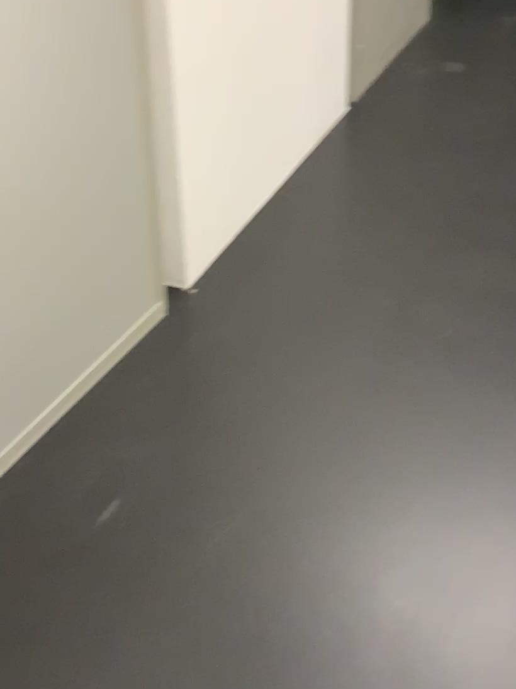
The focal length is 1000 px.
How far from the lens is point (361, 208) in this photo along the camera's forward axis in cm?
297

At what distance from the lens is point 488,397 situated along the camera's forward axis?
2.25 metres

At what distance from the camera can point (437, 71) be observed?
388cm

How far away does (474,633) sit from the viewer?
5.72ft

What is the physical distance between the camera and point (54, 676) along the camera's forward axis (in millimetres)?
1672

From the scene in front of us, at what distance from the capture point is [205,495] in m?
2.01

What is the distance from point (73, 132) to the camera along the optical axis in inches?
79.0

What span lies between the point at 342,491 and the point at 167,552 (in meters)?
0.37

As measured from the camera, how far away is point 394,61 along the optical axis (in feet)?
13.1

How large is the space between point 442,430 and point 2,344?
36.8 inches

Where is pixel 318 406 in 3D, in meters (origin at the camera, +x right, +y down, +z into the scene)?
(0.13, 0.13, 2.23)

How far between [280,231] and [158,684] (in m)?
1.51

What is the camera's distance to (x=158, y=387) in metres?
2.29

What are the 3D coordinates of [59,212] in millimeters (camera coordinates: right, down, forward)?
(-413, -272, 2037)

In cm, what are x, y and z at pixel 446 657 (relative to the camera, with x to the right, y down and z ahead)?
(30, 50, 171)

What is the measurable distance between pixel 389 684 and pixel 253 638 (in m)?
0.23
